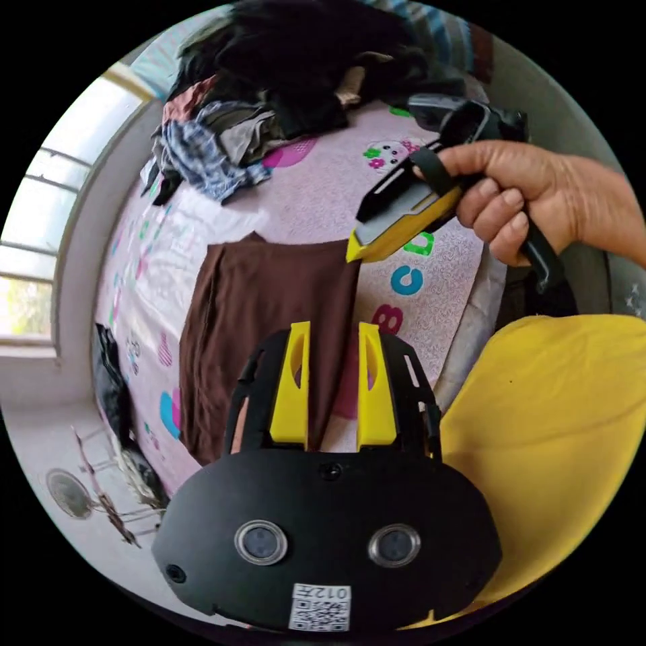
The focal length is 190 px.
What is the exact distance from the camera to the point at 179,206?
0.45 metres

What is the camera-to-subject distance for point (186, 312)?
0.37 metres

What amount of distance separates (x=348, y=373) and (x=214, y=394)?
0.28 meters

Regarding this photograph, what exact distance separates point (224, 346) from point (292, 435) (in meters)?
0.32

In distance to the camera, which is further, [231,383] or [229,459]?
[231,383]

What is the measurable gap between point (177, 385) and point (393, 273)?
54.6cm

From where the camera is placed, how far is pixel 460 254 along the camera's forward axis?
0.735 feet

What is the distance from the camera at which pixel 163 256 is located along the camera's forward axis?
17.36 inches

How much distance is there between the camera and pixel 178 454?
388mm

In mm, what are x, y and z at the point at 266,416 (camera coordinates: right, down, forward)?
(-23, 35, 68)

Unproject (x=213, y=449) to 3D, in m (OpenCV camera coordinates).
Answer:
(-0.253, 0.273, 0.330)

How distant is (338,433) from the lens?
26.2 cm

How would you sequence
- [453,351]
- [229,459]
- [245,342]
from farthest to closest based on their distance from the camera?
[245,342]
[453,351]
[229,459]

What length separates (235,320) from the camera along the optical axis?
32.7cm

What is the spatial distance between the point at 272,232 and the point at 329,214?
112 mm

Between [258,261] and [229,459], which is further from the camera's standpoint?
[258,261]

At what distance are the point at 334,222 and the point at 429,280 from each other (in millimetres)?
180

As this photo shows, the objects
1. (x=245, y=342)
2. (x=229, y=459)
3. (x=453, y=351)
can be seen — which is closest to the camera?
(x=229, y=459)

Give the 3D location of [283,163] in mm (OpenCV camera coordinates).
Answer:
(-98, -383, 336)

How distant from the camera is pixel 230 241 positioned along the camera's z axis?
34.8 cm

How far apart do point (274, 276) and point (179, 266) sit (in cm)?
32.8

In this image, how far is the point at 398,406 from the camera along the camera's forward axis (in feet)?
0.23

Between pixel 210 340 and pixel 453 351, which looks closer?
pixel 453 351
